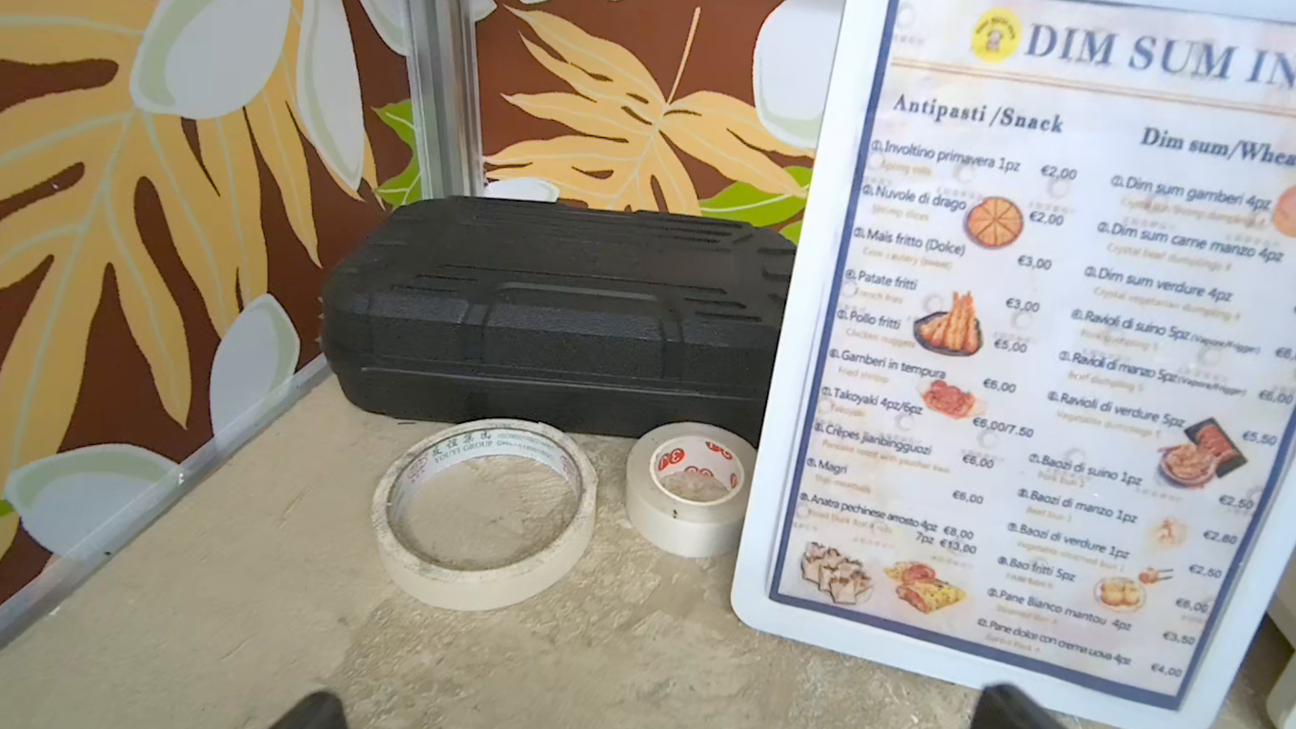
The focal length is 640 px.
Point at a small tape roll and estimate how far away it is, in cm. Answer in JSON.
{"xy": [470, 590], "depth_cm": 23.8}
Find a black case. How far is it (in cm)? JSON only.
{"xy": [577, 319], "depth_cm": 29.2}
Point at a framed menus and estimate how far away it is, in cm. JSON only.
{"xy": [1143, 165], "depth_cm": 18.2}
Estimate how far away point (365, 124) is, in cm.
44.0
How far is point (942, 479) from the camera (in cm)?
21.5
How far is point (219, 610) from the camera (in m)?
0.23
